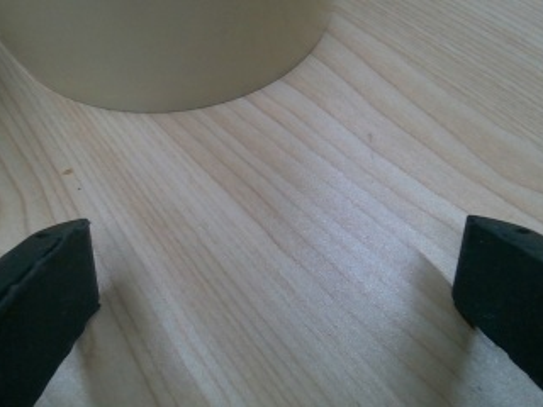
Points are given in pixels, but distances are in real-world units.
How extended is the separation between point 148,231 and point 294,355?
2.00 inches

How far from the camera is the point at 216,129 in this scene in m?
0.119

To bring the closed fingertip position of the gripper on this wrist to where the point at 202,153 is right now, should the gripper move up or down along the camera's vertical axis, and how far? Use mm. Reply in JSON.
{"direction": "up", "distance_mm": 22}

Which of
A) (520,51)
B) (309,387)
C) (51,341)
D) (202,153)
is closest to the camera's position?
(51,341)

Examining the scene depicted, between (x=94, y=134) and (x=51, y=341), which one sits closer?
(x=51, y=341)

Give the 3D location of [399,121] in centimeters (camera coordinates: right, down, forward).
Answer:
(4.2, -2.7, 12.5)

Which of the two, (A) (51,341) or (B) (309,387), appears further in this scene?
(B) (309,387)

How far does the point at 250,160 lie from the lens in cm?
11.4

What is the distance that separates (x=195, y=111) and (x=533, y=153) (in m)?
0.108

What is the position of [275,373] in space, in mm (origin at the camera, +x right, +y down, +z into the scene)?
(1, 40, 88)

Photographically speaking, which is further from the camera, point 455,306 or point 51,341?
point 455,306

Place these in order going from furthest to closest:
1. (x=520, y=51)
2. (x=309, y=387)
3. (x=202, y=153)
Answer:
1. (x=520, y=51)
2. (x=202, y=153)
3. (x=309, y=387)

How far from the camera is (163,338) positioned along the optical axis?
8.9 centimetres

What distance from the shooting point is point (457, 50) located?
14.2 cm

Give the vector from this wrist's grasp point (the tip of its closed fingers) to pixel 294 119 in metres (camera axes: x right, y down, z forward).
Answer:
(0.008, -0.034, 0.010)

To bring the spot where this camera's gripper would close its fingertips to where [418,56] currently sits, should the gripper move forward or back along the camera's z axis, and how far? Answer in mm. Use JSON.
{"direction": "forward", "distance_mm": 27}

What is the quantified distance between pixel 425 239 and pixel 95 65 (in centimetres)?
10.5

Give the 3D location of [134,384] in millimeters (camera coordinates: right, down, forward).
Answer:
(-32, 42, 84)

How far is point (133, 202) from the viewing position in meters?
0.105

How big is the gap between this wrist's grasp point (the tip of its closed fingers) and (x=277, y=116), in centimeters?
3.7

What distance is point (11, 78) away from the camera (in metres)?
0.124

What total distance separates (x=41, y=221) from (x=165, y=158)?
0.040m

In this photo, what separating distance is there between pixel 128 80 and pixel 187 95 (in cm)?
1.8

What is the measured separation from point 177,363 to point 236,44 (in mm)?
87

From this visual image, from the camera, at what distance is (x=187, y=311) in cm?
9.3

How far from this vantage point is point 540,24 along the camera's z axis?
0.151 m

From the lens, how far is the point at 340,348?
0.299ft
